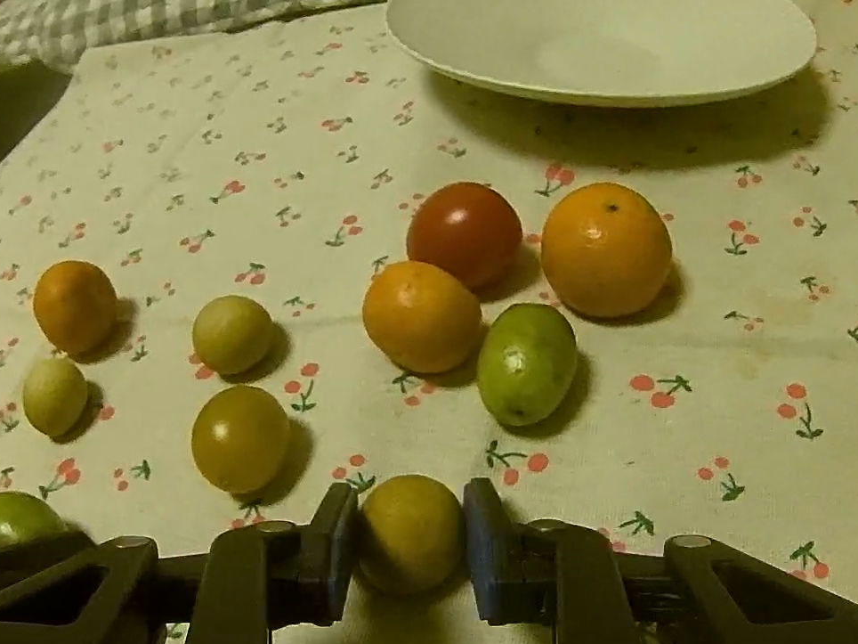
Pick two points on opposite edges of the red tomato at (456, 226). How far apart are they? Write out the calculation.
Physical size ≈ 3.6 cm
Endpoints: (419, 207), (516, 258)
Apparent size = √((516 − 419)² + (258 − 207)²) = 110 px
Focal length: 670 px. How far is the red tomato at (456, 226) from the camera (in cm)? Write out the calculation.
Distance from the camera = focal length × physical size ÷ apparent size = 670 × 3.6 ÷ 110 = 21.9 cm
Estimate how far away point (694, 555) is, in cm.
8.5
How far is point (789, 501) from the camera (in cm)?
14.8
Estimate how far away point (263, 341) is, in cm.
21.4
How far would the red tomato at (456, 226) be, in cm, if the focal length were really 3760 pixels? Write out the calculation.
Distance from the camera = focal length × physical size ÷ apparent size = 3760 × 3.6 ÷ 110 = 123.1 cm
